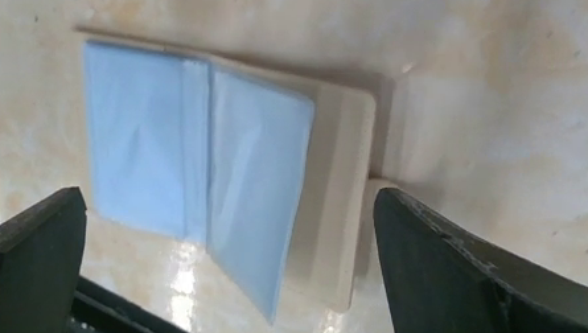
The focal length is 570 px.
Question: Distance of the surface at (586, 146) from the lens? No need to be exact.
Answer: 20 centimetres

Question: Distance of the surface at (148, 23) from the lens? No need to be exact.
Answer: 25 centimetres

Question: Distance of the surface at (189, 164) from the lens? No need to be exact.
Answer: 27 centimetres

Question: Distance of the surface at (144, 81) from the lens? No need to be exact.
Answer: 26 centimetres

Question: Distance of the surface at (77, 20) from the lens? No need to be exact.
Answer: 27 centimetres

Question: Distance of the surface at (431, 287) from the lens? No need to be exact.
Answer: 11 centimetres

